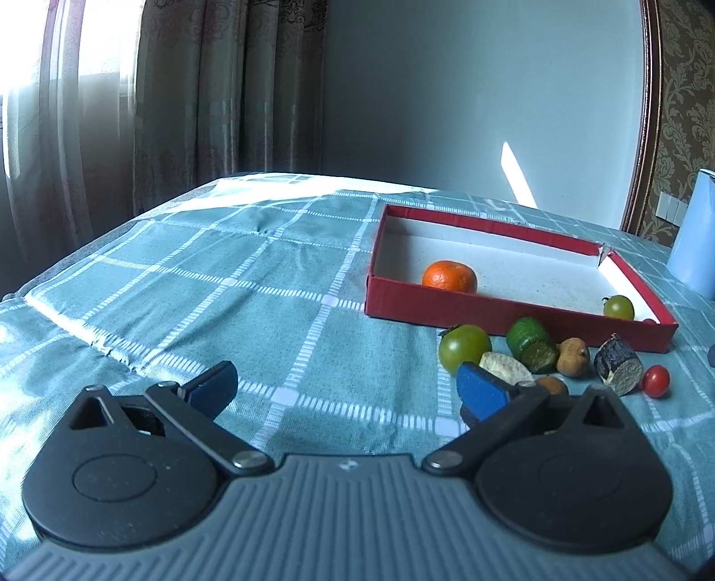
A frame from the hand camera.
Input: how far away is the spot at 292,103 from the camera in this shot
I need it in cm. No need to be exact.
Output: Somewhere near 109cm.
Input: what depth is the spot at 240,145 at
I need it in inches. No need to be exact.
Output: 37in or so.
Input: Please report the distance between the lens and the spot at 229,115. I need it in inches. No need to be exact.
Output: Depth: 31in.
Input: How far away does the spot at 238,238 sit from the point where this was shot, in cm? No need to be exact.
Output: The spot at 238,238 sits about 35cm away.
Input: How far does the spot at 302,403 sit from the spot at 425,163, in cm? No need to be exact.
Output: Around 117cm.
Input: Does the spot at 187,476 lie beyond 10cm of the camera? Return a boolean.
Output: False
